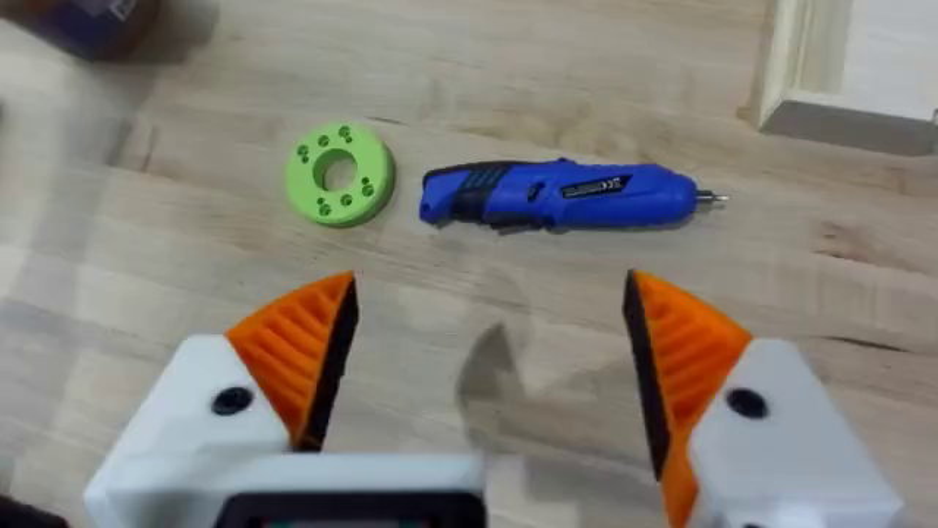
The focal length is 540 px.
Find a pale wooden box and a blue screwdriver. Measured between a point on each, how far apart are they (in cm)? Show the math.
Pale wooden box: pixel (850, 60), depth ~ 37.1 cm
Blue screwdriver: pixel (557, 194), depth ~ 38.7 cm
Offset in the image plane ~ 22.0 cm
Depth offset = 38.7 - 37.1 = 1.6 cm
Total distance = sqrt(offset in the image plane**2 + depth offset**2) = sqrt(22.0**2 + 1.6**2) = 22.1 cm
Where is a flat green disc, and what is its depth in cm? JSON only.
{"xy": [339, 175], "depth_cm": 45.8}
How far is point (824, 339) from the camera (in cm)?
38.2
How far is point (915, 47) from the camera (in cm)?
36.6
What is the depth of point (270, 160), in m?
0.473
